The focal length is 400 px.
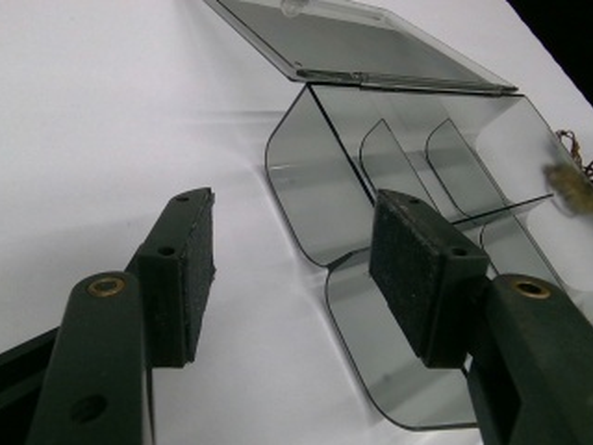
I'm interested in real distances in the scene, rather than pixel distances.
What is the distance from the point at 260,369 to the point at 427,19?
358 mm

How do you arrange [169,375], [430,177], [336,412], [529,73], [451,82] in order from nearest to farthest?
[169,375], [336,412], [451,82], [430,177], [529,73]

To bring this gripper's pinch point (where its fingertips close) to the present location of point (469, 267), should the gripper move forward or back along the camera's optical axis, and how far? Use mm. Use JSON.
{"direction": "back", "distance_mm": 36}

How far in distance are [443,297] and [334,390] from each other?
0.278ft

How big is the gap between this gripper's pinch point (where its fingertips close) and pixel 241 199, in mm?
60

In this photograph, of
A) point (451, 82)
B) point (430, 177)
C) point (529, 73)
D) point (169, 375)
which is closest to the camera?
point (169, 375)

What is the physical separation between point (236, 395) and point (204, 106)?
0.396ft

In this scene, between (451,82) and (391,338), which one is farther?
(451,82)

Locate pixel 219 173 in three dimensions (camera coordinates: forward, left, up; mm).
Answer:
(165, 32, 20)

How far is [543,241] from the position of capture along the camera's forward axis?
0.856 ft

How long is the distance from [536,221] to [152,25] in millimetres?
249

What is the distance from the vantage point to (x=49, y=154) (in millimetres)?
130

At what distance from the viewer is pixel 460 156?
27.5 centimetres

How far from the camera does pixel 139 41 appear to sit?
177 millimetres

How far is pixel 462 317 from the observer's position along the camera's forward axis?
0.252 ft

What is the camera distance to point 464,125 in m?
0.257

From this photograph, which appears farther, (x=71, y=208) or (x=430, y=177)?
(x=430, y=177)

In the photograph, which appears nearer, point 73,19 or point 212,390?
point 212,390

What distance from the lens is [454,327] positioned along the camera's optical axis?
7.8cm

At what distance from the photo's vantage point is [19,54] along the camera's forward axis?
0.142 meters

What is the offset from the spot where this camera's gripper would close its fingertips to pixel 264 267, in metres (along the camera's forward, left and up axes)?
(0.046, 0.009, -0.022)

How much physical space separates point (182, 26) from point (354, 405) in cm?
18.7

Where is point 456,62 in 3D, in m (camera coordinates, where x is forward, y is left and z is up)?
(0.266, -0.103, 0.103)

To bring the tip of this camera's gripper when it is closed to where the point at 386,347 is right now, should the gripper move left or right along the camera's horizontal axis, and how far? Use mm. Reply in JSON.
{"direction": "right", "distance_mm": 33}

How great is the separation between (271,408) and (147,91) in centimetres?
13.3

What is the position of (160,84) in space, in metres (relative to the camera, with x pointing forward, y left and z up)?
(0.171, 0.059, 0.060)

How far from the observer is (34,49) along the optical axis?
146 millimetres
